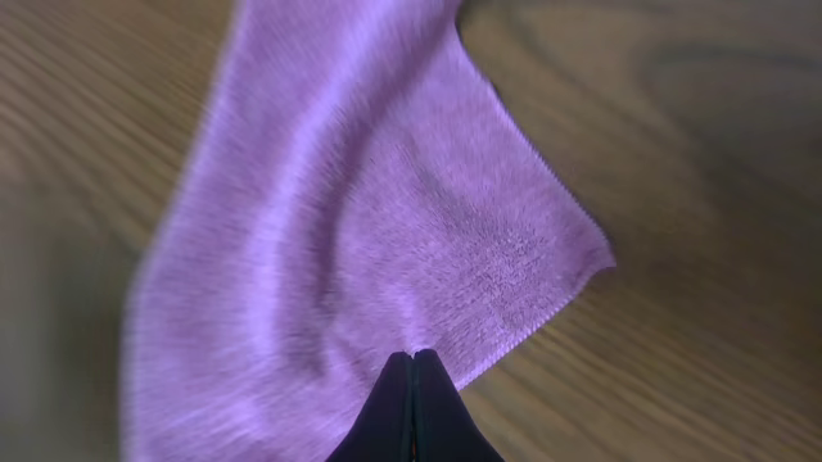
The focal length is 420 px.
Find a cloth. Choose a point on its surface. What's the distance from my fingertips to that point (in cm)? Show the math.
Where the fingertips would meet: pixel (406, 382), depth ≈ 9.5 cm
Cloth: pixel (378, 232), depth ≈ 23.1 cm
Ahead = object depth - fingertip depth = 23.1 - 9.5 = 13.6 cm
Right of the fingertips ≈ -1.6 cm
Down from the fingertips ≈ -3.3 cm
Total distance = √(ahead² + right² + down²) = √(13.6² + (-1.6)² + (-3.3)²) = 14.1 cm
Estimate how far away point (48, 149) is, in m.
0.26
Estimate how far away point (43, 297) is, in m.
0.25
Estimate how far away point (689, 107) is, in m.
0.22
